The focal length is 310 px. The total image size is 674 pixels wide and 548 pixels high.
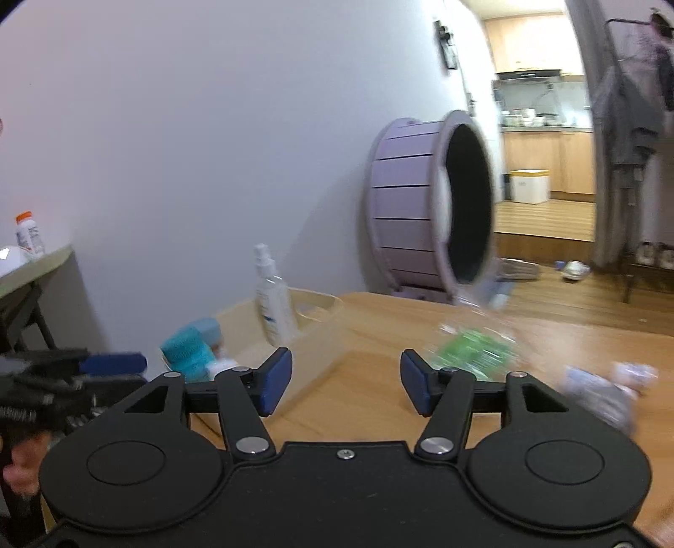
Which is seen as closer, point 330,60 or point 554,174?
point 330,60

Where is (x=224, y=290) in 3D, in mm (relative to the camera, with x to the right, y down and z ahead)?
(-370, 31, 921)

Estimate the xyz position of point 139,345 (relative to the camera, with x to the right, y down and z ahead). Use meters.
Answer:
(-0.573, 0.181, 0.732)

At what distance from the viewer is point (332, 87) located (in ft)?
3.611

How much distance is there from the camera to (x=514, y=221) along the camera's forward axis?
2.145 m

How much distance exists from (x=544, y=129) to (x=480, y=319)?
3.291 metres

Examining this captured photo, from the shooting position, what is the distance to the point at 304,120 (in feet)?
3.394

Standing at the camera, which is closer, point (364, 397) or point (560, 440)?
point (560, 440)

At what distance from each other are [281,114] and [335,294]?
0.732 metres

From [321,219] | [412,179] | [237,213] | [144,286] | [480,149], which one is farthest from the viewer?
[480,149]

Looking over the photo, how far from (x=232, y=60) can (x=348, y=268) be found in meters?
0.929

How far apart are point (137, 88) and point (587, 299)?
201.9cm

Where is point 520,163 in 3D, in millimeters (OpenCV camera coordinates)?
(1905, -1265, 2876)

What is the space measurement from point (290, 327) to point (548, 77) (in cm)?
389.0

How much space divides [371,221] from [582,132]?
9.276 feet

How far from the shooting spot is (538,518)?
0.100 feet

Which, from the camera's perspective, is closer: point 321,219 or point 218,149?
point 218,149

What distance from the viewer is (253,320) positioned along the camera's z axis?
426 millimetres

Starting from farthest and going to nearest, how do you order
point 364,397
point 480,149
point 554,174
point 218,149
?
point 554,174
point 480,149
point 218,149
point 364,397

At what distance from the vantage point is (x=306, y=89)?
1.014m

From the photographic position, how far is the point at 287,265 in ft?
3.571

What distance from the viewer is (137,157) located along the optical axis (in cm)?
65.1

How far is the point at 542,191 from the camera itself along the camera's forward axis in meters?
2.627
